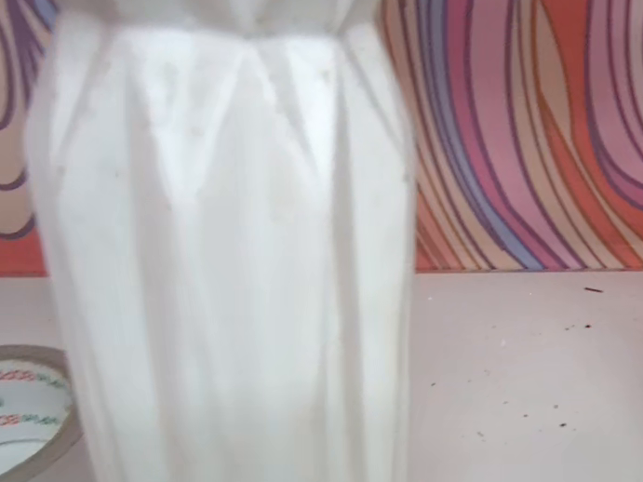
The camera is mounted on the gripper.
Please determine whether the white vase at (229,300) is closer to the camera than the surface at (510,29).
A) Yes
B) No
A) Yes
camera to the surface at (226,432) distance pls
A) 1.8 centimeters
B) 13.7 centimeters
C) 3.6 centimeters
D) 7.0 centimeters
B) 13.7 centimeters
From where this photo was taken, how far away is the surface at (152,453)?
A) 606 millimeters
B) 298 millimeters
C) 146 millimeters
C) 146 millimeters
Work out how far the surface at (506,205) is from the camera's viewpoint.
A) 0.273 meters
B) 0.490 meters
B) 0.490 meters
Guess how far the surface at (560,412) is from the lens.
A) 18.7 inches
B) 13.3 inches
B) 13.3 inches
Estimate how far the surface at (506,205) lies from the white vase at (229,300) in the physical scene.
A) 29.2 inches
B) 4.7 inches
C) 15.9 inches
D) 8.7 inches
C) 15.9 inches
